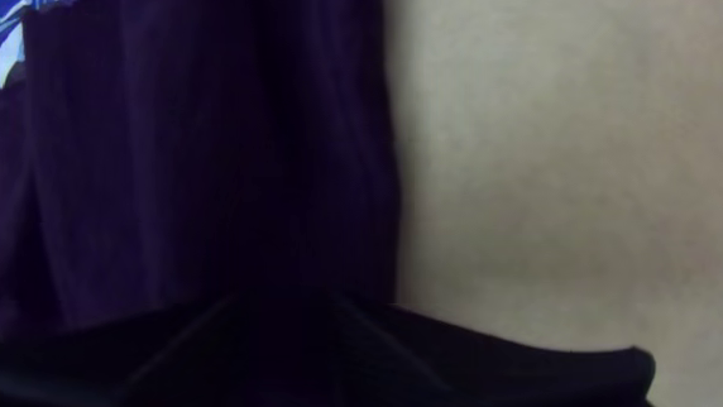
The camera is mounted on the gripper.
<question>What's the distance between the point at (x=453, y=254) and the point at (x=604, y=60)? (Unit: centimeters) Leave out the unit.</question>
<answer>7.4</answer>
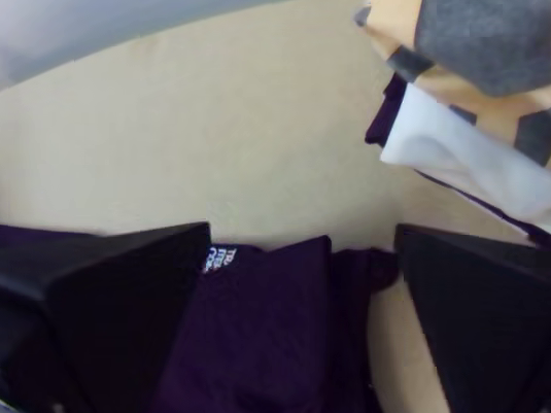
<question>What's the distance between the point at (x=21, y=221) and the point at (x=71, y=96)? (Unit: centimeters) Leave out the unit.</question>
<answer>18.9</answer>
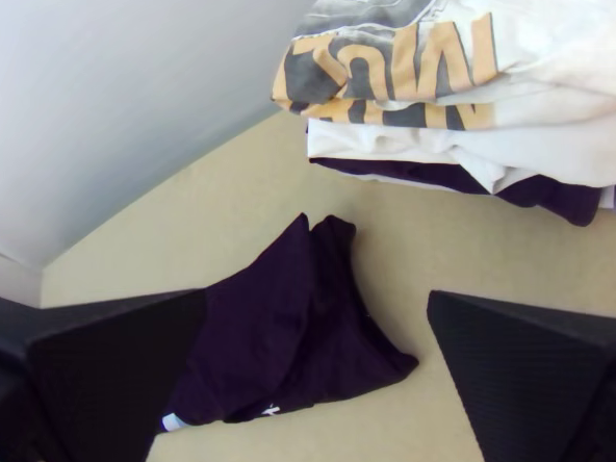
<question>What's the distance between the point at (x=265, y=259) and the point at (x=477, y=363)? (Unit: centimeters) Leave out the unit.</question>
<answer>30.0</answer>
